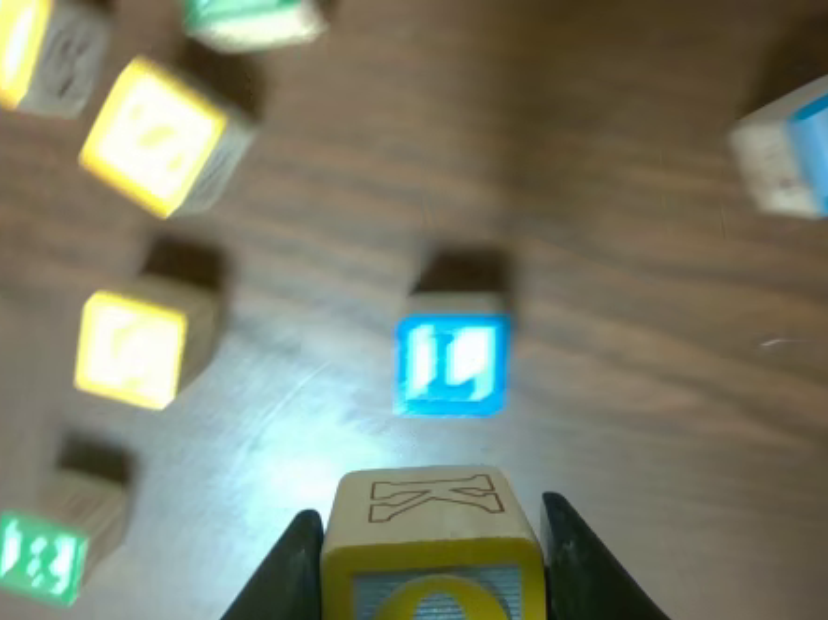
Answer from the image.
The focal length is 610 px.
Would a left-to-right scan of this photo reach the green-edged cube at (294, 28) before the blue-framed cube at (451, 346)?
yes
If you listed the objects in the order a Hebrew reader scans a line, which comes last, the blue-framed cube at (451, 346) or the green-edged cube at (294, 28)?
the green-edged cube
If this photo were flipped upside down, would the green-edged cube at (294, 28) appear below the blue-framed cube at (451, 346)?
yes
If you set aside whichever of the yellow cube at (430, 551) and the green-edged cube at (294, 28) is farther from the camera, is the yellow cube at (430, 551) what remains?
yes
